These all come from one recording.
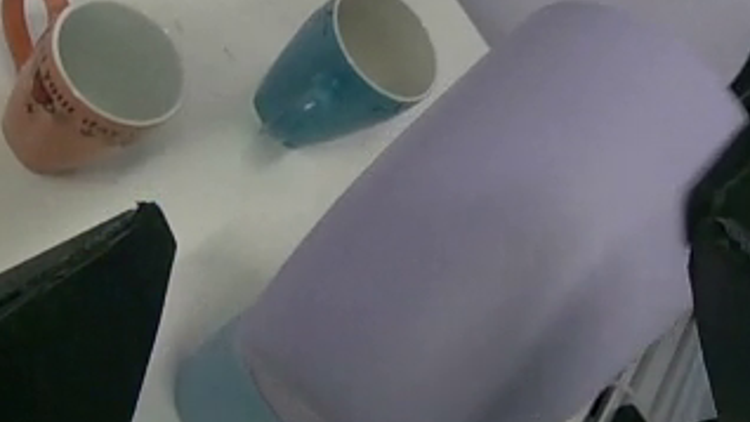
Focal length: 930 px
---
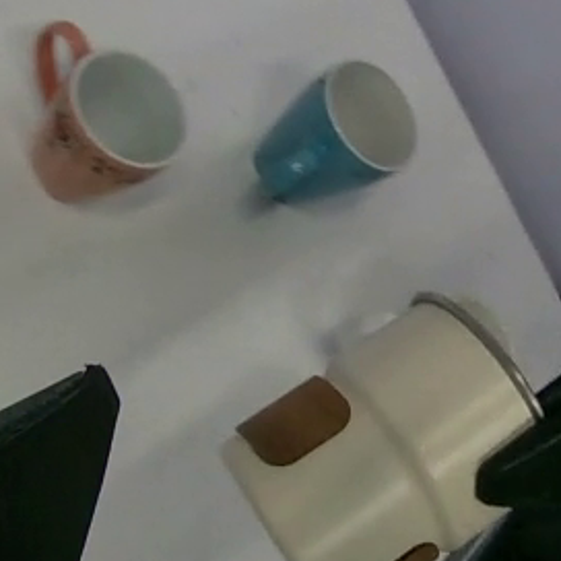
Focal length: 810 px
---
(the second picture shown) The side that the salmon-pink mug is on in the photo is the left.
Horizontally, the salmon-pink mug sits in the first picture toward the left.
